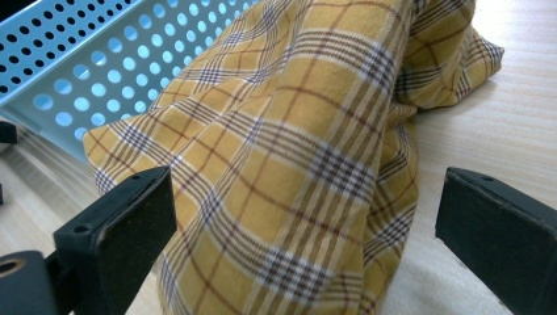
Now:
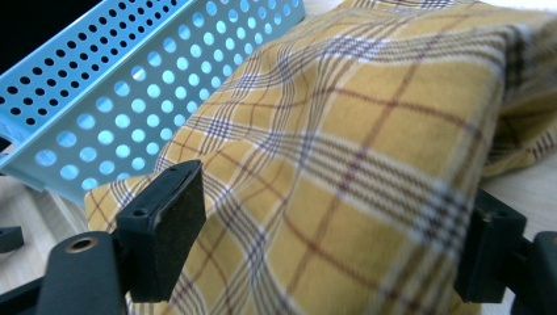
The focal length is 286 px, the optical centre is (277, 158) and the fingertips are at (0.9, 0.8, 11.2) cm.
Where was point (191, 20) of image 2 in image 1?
out of view
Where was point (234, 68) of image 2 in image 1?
[223, 29]
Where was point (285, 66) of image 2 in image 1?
[270, 14]
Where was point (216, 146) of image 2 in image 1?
[207, 89]
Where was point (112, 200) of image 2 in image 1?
[112, 135]
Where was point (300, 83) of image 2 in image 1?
[282, 23]
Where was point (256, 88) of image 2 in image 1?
[242, 41]
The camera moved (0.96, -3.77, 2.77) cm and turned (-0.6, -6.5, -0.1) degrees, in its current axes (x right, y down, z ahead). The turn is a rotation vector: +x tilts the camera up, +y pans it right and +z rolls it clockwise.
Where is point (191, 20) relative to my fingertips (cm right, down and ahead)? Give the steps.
Match in image 1: out of view, so can't triangulate
Depth by eye ≈ 20.4 cm
Right of the camera = (x - centre x) · depth / focal length = (191 - 277) · 20.4 / 286 = -6.1 cm
Down from the camera = (y - centre y) · depth / focal length = (20 - 158) · 20.4 / 286 = -9.8 cm
Offset = (right, down, depth) - fingertips = (-6.1, -9.8, 20.4) - (0.9, 0.8, 11.2) = (-7.0, -10.6, 9.2) cm
Is that point where the fingertips would close? no
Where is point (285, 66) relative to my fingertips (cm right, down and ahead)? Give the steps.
Match in image 1: (270, 14)
Lens distortion: small
Without the rotation = (270, 14) rotated by (0.6, 6.5, 0.1) degrees = (303, 10)
Parallax in y = 10 - 66 = -56 px
Pixels from centre = 10 - 158 = -148 px
Depth = (focal length · move down - pixels from centre · move ahead) / parallax = (286 · (-3.77) - (-148) · 2.77) / (-56) = (-1078.22 - (-409.96)) / (-56) = -668.26 / (-56) = 11.9 cm
Right of the camera = (x - centre x) · depth / focal length = (285 - 277) · 11.9 / 286 = 0.3 cm
Down from the camera = (y - centre y) · depth / focal length = (66 - 158) · 11.9 / 286 = -3.8 cm
Offset = (right, down, depth) - fingertips = (0.3, -3.8, 11.9) - (0.9, 0.8, 11.2) = (-0.6, -4.6, 0.7) cm
Is that point where the fingertips would close? no
